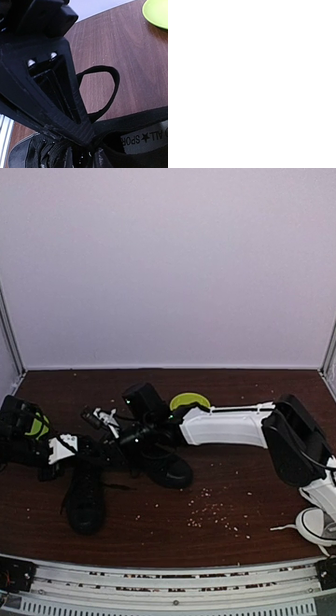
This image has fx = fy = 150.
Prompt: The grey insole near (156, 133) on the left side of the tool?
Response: No.

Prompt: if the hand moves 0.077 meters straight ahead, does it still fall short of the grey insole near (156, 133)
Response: No.

